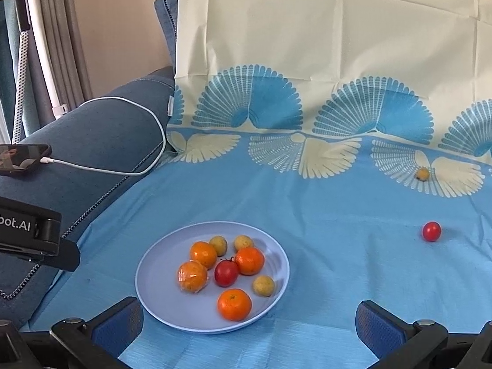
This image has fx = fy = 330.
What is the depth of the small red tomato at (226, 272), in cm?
40.1
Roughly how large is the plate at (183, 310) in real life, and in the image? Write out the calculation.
Physical span ≈ 19.3 cm
Edges: (135, 277), (288, 277)
Apparent span = 288 − 135 = 153 px
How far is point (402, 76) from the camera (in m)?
0.599
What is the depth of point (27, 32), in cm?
60.9
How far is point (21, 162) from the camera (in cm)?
38.5
